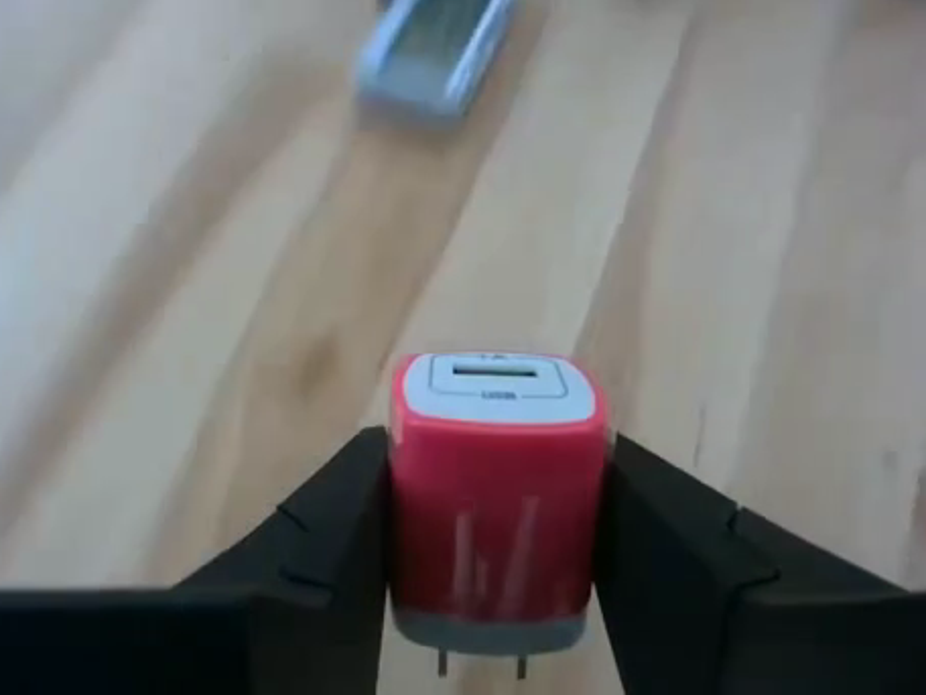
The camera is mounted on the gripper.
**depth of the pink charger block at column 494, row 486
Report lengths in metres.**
0.083 m

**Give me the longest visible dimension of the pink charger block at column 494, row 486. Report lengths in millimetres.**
42 mm

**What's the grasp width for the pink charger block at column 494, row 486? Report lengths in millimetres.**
27 mm

